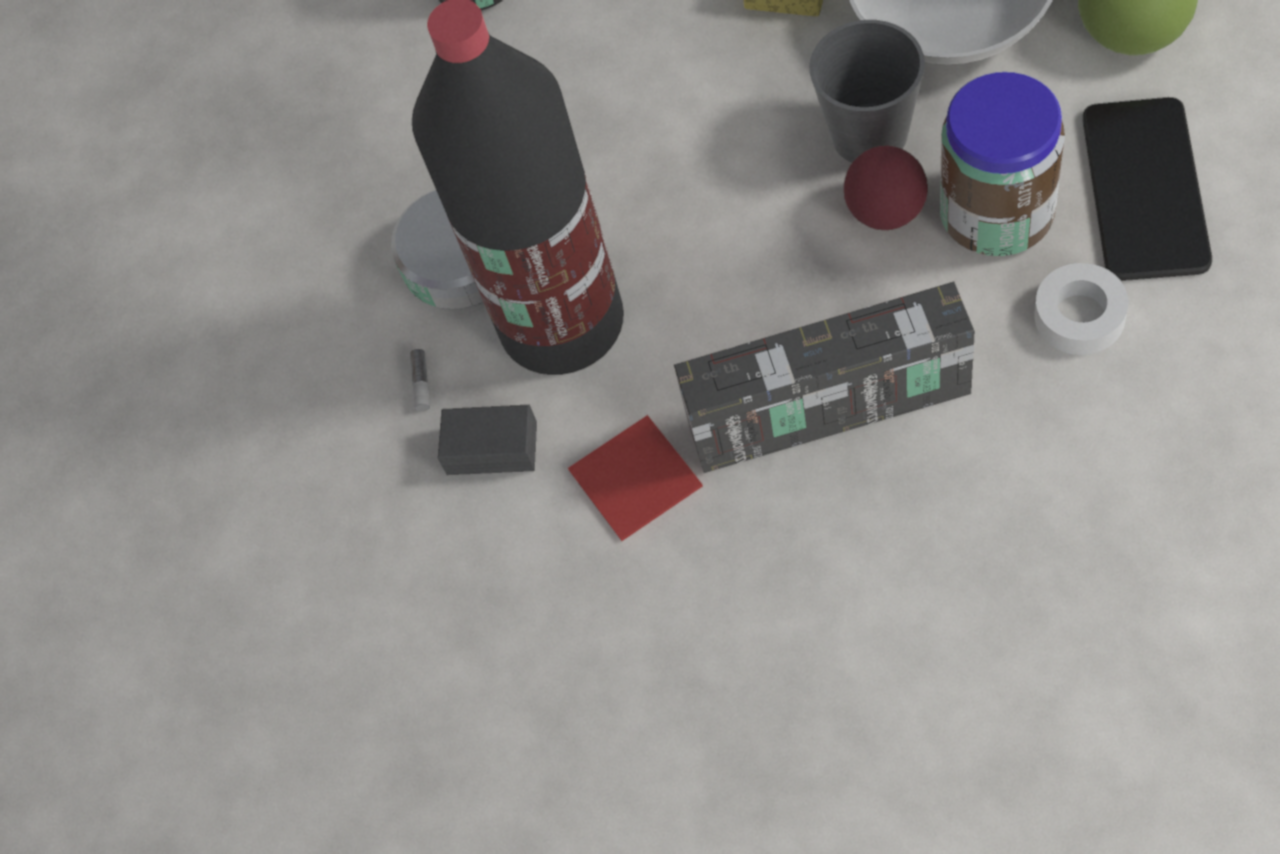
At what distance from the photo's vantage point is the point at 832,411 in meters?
1.104

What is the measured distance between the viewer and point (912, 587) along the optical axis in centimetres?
107.9

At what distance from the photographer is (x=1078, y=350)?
113.0cm

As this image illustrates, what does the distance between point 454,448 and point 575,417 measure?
85 mm

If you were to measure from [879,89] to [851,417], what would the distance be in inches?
10.17

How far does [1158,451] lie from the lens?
1097mm

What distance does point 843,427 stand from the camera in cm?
112.7

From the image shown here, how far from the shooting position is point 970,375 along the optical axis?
1109 mm

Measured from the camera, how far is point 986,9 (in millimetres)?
1266

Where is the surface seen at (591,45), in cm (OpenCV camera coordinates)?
(-3.6, -28.4, 130.8)

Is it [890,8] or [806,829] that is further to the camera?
[890,8]

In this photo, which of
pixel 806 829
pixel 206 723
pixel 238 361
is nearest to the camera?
pixel 806 829

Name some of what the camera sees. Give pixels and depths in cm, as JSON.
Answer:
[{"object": "phone", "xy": [1146, 189], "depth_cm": 117.4}, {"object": "block", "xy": [487, 439], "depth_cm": 113.6}]

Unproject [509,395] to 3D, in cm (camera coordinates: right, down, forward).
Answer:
(-8.8, -2.1, 118.1)

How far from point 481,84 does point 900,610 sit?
0.405 m

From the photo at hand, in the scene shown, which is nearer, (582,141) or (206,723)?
(206,723)

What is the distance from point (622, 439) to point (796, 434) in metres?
0.115

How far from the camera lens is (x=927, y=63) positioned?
4.124 feet
